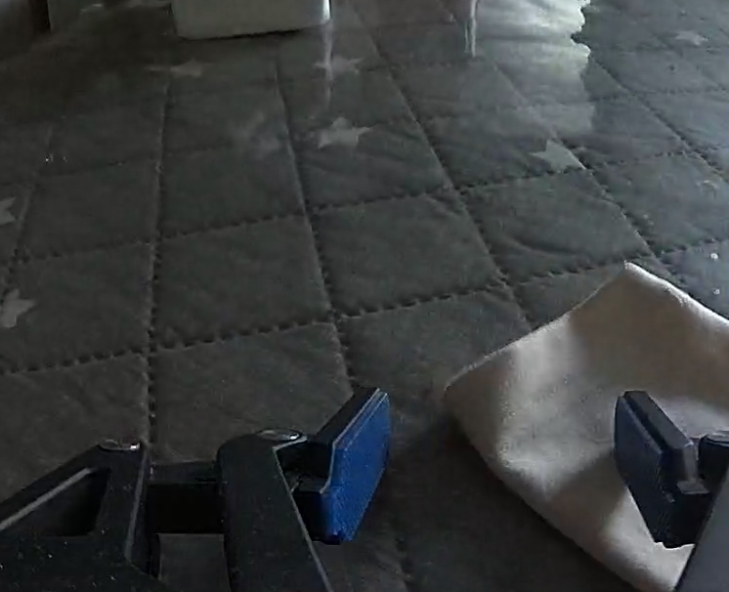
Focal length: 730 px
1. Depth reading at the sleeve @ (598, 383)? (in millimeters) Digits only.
173
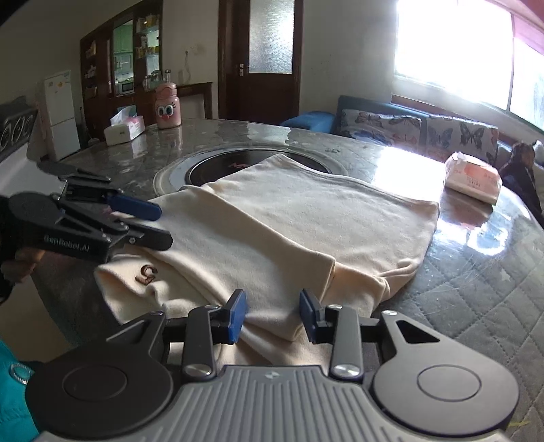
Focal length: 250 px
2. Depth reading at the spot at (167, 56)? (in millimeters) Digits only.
2106
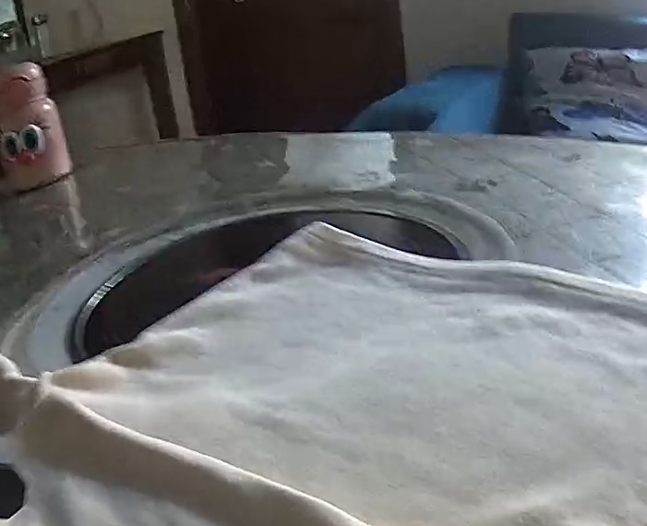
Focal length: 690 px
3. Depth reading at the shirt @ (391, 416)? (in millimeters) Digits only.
248
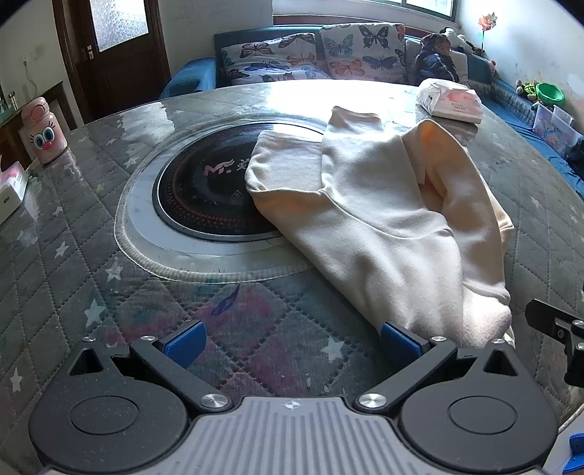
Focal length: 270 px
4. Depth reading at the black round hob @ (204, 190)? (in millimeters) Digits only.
272
